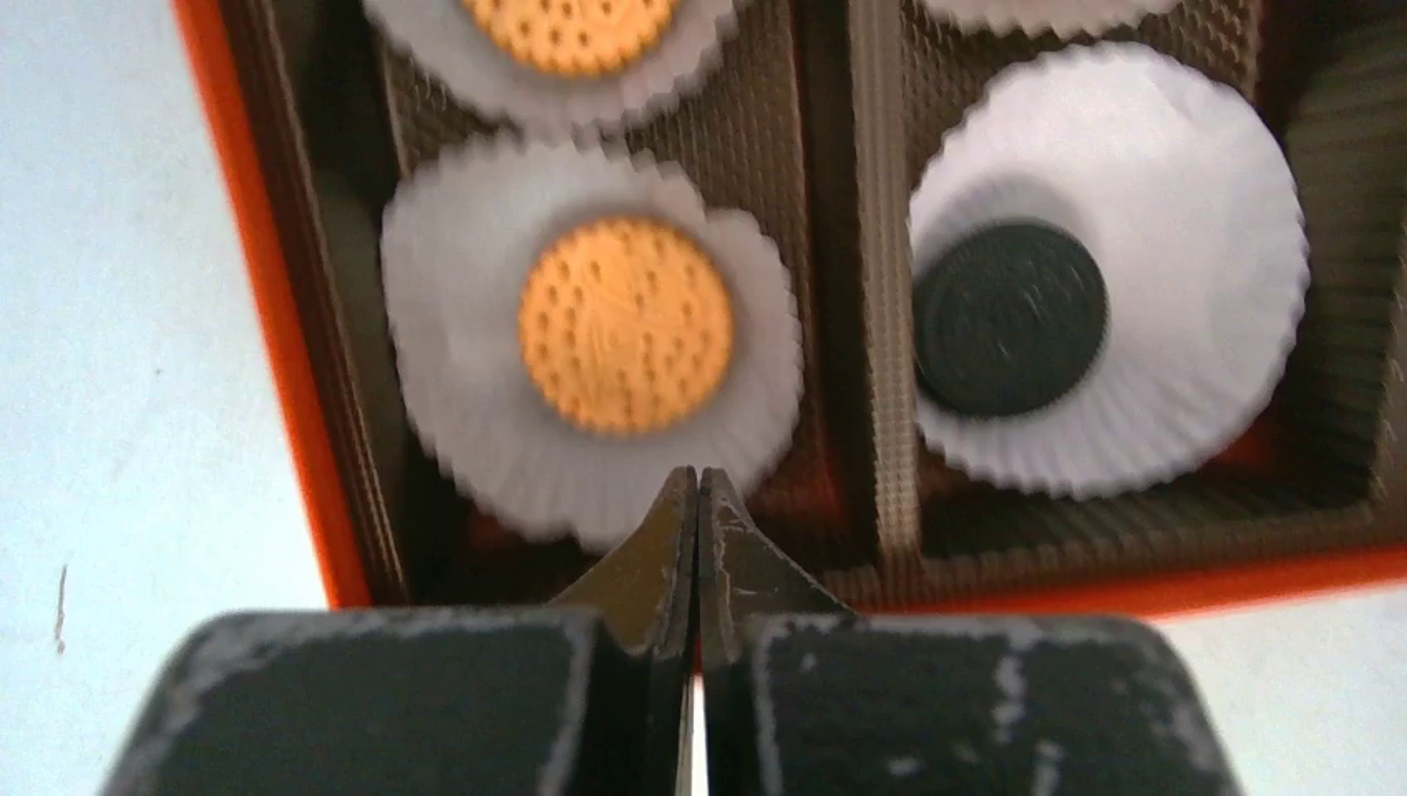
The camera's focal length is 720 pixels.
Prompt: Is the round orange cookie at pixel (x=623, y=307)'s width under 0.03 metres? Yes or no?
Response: no

